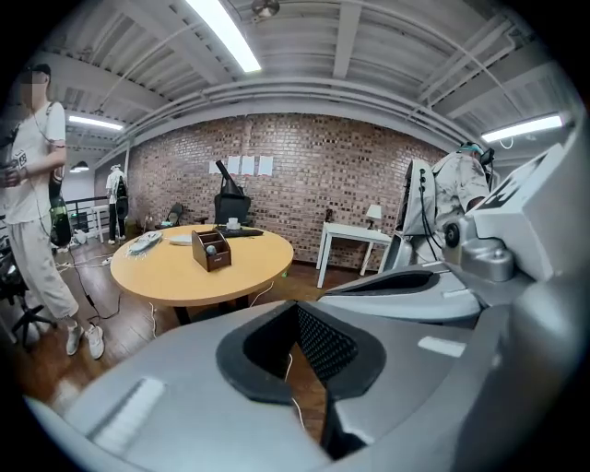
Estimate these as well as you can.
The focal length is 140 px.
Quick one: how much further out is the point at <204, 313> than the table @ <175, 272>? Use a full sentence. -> The front-to-back separation from the table @ <175, 272> back to the point at <204, 313> is 2.1 feet.
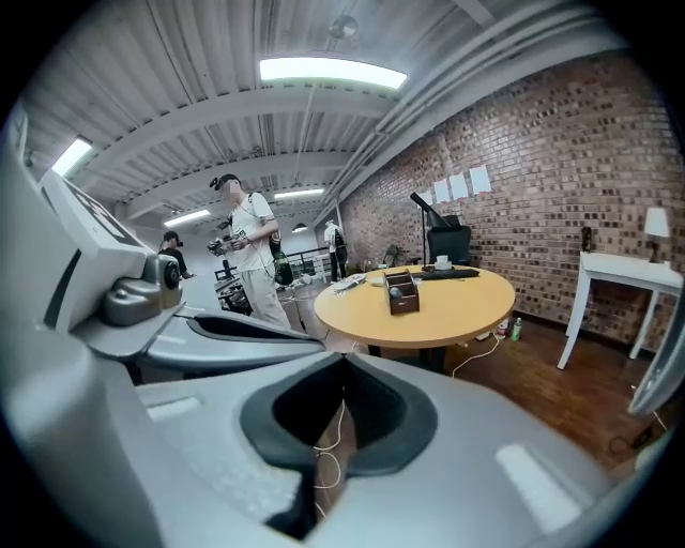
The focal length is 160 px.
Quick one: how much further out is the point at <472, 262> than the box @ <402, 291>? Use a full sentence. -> The front-to-back separation from the box @ <402, 291> back to the point at <472, 262> is 3.8 feet.
